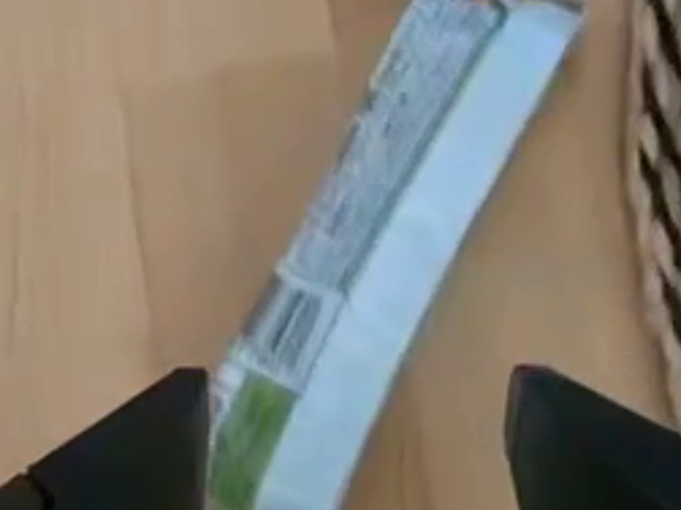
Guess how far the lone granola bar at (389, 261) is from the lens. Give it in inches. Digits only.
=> 6.0
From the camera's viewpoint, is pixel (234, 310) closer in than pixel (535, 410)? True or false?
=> False
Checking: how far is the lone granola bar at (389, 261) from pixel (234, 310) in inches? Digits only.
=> 1.4
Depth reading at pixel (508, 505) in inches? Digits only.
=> 6.4
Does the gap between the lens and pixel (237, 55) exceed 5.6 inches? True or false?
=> True
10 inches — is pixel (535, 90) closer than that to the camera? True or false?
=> True
